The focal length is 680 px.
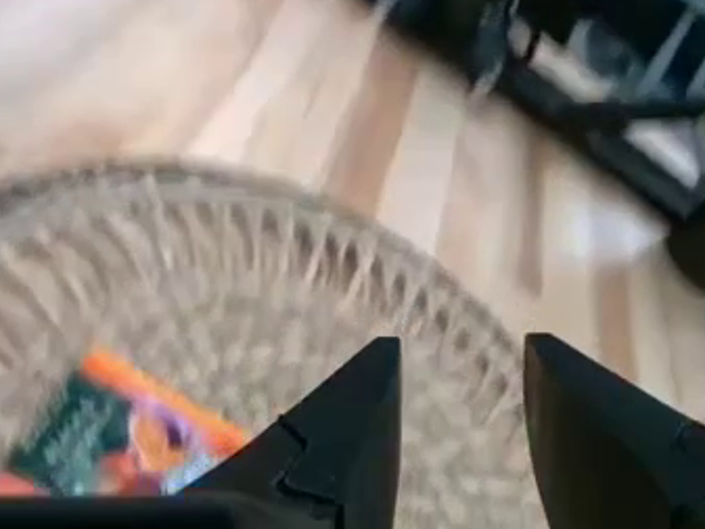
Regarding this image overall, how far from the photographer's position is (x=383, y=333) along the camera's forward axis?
35.4 cm

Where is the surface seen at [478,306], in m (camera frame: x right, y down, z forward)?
(0.076, 0.025, 0.402)

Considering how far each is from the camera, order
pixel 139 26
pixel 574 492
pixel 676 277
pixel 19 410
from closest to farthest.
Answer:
pixel 574 492 < pixel 19 410 < pixel 139 26 < pixel 676 277

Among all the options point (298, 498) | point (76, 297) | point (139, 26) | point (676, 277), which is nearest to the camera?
point (298, 498)

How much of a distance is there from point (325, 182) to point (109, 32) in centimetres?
14.3

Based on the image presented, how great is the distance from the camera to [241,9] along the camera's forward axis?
0.459 m

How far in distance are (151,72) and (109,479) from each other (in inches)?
8.91

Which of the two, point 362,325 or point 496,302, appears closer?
point 362,325

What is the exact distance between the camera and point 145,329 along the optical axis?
0.289m

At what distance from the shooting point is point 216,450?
27.1cm

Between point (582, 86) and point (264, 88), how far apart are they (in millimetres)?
368

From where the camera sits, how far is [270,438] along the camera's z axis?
2.88 inches

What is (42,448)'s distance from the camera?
24.1 cm

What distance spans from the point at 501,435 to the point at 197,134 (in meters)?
0.228

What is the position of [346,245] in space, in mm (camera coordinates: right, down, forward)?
(-3, -10, 370)

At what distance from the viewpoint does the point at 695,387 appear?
1.603 ft

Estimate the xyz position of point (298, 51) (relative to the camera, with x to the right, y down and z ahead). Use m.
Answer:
(-0.036, -0.147, 0.466)

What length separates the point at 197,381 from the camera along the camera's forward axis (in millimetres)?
288

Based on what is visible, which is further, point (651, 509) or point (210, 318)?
point (210, 318)

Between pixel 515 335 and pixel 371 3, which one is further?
pixel 371 3

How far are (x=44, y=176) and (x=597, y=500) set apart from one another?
0.944ft

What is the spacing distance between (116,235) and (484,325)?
206mm

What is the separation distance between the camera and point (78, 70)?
35.2 centimetres
